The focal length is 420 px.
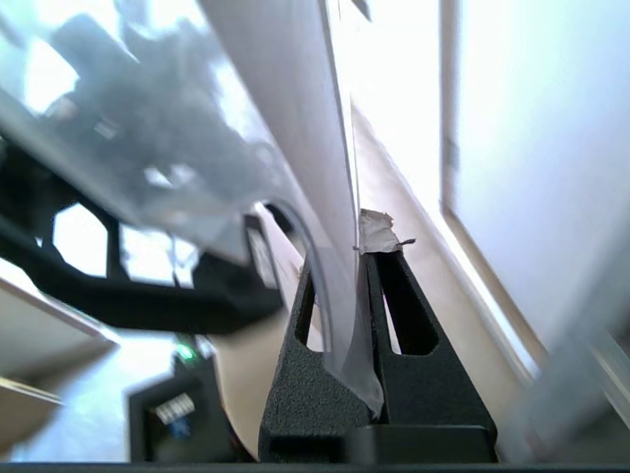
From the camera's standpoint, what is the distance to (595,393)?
0.369 metres

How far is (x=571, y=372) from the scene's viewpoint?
0.399 meters

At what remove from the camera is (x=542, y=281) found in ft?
2.930

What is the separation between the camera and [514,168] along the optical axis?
79.9cm

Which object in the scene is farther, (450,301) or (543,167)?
(450,301)

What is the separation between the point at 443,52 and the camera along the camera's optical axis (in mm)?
859

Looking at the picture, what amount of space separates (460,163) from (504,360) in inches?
24.87

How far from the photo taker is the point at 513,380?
4.014 ft

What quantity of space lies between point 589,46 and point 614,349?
372mm

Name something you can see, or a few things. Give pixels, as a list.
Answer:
- card (312, 163)

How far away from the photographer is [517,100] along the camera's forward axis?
69.7 cm

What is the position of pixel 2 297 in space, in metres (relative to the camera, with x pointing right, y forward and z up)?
(-0.957, 1.287, -0.189)

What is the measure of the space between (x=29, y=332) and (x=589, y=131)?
5.375 ft

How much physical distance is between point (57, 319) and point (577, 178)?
1.542 metres

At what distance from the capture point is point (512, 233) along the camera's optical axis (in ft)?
3.041

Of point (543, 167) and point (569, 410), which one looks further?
point (543, 167)

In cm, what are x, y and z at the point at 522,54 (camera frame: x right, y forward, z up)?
(31.1, 63.2, 27.2)

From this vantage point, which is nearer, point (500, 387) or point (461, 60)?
point (461, 60)
